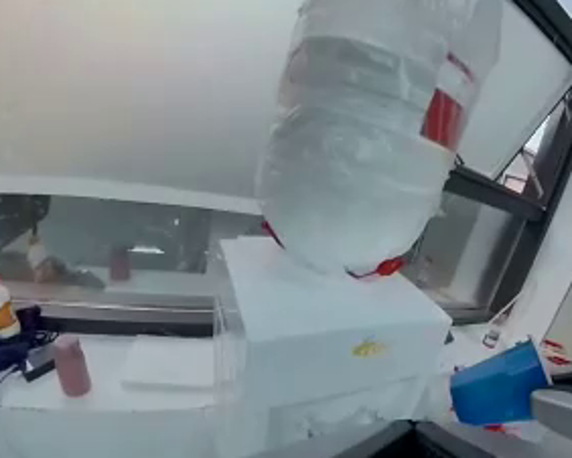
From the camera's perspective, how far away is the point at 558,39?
0.884 metres

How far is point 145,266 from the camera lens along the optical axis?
99.3cm

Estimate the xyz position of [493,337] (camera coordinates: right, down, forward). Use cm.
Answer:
(85.7, 46.8, 103.8)

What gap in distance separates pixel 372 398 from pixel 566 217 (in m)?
1.385

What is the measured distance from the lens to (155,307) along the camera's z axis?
1.003 m

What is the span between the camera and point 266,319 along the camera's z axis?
0.327 meters

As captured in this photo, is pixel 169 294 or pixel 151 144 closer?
pixel 151 144

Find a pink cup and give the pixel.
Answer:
[72, 365]

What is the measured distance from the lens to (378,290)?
41.2 centimetres

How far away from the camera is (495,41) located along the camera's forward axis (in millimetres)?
304

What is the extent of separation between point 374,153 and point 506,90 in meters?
1.208

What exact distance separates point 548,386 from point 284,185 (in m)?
0.316

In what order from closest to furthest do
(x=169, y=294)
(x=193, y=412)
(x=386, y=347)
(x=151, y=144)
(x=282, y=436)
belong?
(x=386, y=347)
(x=282, y=436)
(x=193, y=412)
(x=151, y=144)
(x=169, y=294)

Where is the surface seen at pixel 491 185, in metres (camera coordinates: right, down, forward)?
(0.802, -0.205, 1.042)

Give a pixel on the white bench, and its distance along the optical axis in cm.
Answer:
[181,412], 70.7 cm

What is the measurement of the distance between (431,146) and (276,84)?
645 mm

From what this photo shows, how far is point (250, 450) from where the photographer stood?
0.348 meters

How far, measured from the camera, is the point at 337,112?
0.306m

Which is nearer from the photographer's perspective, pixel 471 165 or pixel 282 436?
pixel 282 436
